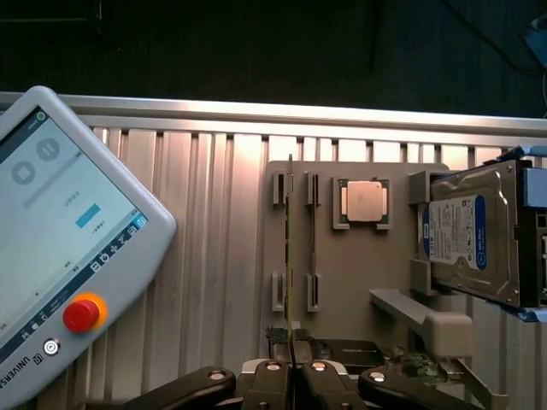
Question: For this image, is the hard drive at (471, 231) less than 10 centimetres away from the camera?
A. Yes
B. No
Answer: B

Question: Tell me if the teach pendant at (59, 257) is beyond 20 centimetres from the camera.
A. Yes
B. No
Answer: A

Question: What's the distance to the square silver processor at (362, 202) from the camera position?
A. 18.1 centimetres
B. 36.0 centimetres
Answer: B

Question: Find the depth of the point at (121, 79).
A. 126.2 centimetres
B. 56.3 centimetres
C. 189.0 centimetres
D. 84.3 centimetres
Answer: A

Question: Give me the depth of the point at (159, 344).
A. 20.6 centimetres
B. 36.6 centimetres
C. 11.6 centimetres
D. 65.1 centimetres
Answer: B

